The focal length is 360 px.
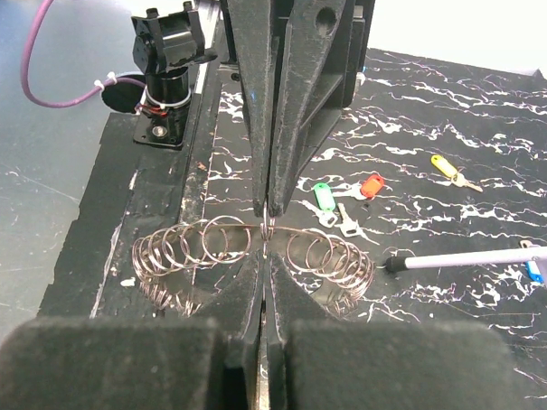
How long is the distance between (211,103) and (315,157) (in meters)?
0.192

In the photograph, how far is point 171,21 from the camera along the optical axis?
0.426m

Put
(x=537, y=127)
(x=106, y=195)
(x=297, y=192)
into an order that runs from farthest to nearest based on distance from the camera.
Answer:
(x=537, y=127), (x=297, y=192), (x=106, y=195)

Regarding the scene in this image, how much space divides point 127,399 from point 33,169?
1.699 feet

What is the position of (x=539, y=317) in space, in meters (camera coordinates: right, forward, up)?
(0.343, 0.454, -0.145)

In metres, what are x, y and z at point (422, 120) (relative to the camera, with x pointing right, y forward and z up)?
(0.267, 0.638, 0.151)

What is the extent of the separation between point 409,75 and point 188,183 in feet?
1.650

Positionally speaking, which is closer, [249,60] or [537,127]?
[249,60]

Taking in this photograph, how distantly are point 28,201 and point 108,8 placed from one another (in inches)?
17.56

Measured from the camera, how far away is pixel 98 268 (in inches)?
15.38

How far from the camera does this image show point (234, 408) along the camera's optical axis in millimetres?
53

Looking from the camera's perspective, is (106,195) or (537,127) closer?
(106,195)

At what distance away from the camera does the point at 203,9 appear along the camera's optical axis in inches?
28.51

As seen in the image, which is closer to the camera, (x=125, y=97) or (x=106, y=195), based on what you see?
(x=106, y=195)

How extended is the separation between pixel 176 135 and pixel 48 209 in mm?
194

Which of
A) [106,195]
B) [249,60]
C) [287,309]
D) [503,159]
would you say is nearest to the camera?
[287,309]

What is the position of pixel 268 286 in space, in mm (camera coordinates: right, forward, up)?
(-1, 102, -24)

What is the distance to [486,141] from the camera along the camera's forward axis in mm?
637

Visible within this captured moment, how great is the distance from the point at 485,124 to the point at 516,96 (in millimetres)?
150

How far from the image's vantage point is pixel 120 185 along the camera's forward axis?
456mm

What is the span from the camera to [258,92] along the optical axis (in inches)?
5.62

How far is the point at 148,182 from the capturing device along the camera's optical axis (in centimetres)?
46.8

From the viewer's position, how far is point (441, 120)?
0.648 meters
